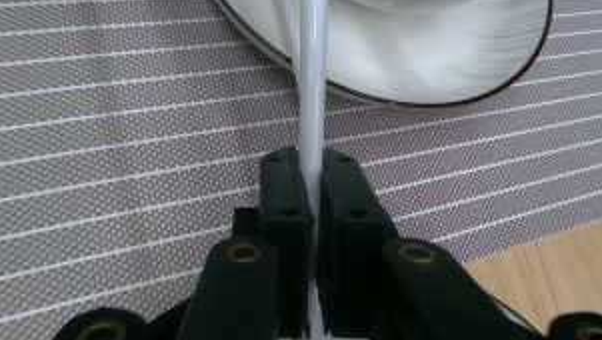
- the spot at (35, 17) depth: 15.8cm
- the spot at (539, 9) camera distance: 21.1cm
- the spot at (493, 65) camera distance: 20.1cm
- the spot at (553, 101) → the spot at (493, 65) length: 6.3cm
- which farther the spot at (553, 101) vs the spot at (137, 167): The spot at (553, 101)
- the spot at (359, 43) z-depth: 20.0cm
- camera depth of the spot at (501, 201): 20.9cm
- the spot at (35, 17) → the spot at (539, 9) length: 22.0cm
